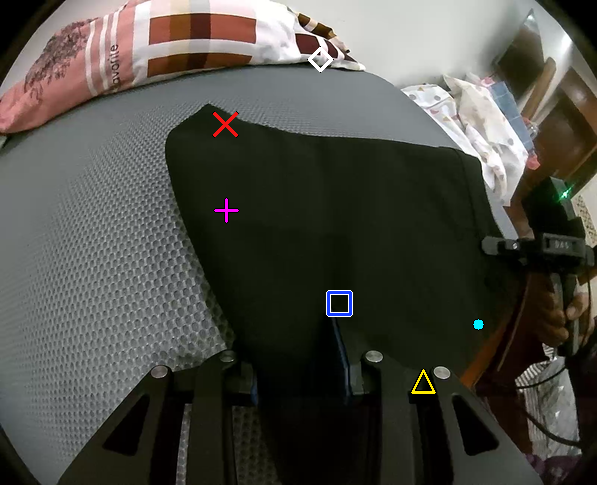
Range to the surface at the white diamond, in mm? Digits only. 347
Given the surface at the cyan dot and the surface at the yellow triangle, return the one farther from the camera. surface at the cyan dot
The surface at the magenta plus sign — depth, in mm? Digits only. 135
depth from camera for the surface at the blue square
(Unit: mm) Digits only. 131
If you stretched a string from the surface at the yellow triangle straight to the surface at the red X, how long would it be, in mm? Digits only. 221
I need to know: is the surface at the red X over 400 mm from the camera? nope
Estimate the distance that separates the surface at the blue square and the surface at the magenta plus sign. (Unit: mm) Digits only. 88
